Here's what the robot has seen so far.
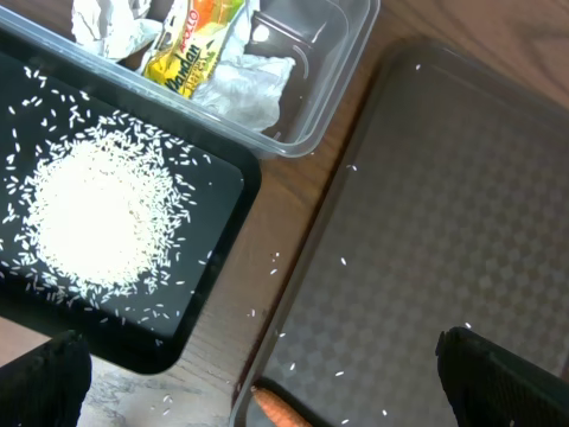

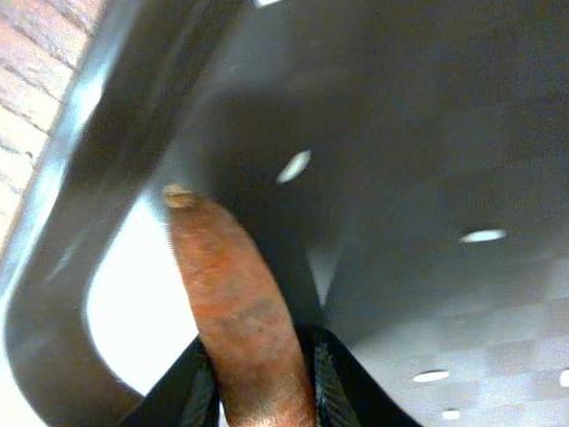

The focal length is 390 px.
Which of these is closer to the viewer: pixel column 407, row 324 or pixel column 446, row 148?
Pixel column 446, row 148.

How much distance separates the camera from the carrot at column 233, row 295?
Approximately 7.4 centimetres.

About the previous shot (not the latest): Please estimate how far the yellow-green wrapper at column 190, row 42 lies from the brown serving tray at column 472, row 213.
Approximately 29.6 centimetres.

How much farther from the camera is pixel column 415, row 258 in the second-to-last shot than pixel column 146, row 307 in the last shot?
27.4 centimetres.

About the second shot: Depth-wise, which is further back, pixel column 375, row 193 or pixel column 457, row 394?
Pixel column 457, row 394.

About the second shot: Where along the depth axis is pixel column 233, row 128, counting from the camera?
Approximately 7.1 centimetres.

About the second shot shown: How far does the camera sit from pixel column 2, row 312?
Approximately 9.0 centimetres.

